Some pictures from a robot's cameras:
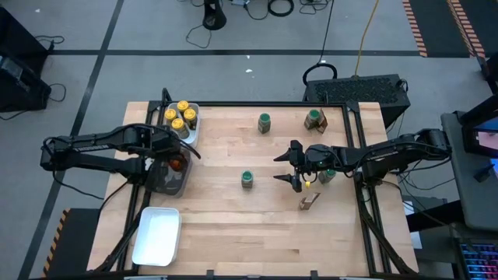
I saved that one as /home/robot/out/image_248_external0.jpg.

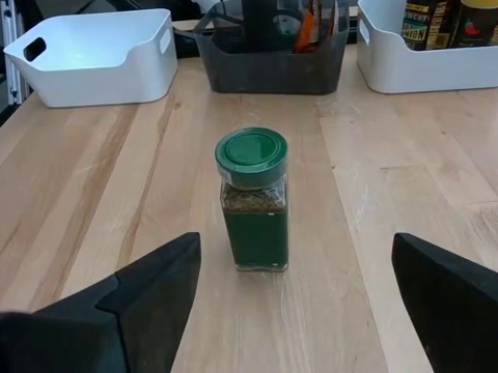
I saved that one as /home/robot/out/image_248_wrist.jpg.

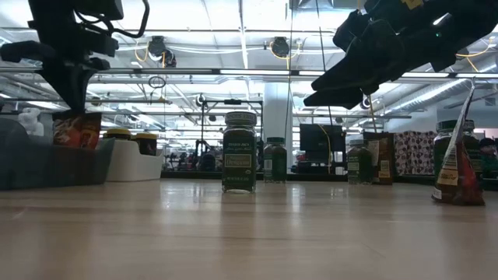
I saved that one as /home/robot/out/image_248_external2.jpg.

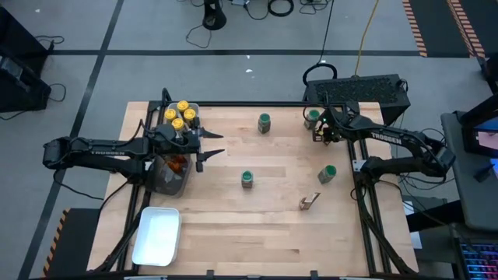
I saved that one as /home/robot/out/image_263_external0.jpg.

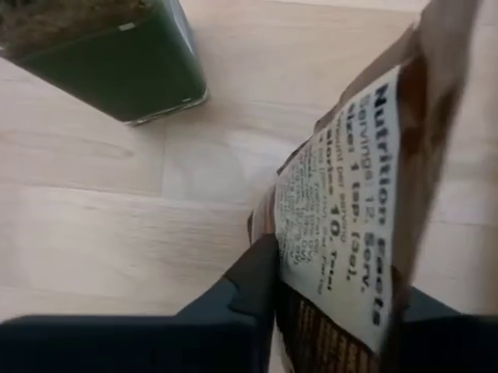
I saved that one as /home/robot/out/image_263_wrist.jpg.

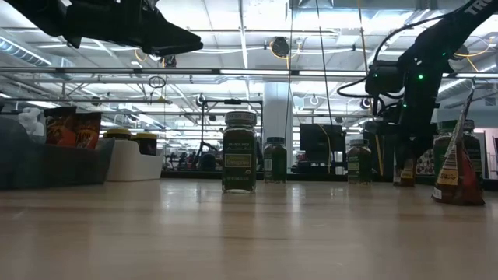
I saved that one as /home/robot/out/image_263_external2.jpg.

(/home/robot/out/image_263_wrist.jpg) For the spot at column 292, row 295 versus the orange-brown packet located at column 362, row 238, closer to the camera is the orange-brown packet located at column 362, row 238.
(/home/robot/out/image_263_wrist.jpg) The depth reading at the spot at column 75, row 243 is 15.5 cm.
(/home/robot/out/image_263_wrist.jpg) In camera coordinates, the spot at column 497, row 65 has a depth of 14.1 cm.
